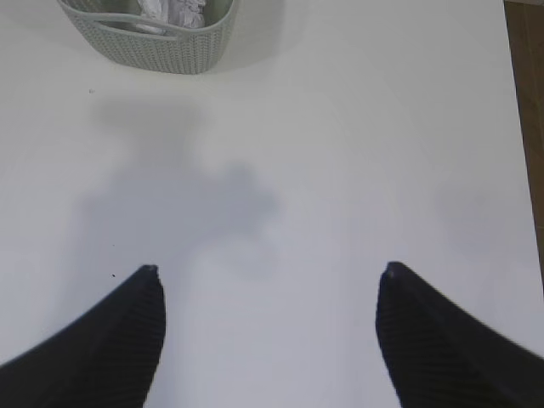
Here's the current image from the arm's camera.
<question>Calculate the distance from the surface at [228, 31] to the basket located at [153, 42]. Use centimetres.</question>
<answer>approx 6.7 cm</answer>
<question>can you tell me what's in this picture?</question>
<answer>a mostly empty white tabletop with a grey basket at the top left and two dark gripper fingers at the bottom.</answer>
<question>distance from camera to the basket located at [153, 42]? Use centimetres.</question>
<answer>Roughly 35.7 cm from the viewpoint.</answer>
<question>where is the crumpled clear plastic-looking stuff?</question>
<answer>inside the grey basket</answer>
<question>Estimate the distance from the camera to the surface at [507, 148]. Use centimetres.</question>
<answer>Estimated at 44.6 cm.</answer>
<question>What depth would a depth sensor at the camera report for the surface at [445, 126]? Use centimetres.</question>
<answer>Roughly 44.5 cm.</answer>
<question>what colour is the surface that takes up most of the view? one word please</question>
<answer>white</answer>
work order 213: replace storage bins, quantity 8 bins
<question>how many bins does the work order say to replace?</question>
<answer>8 bins</answer>
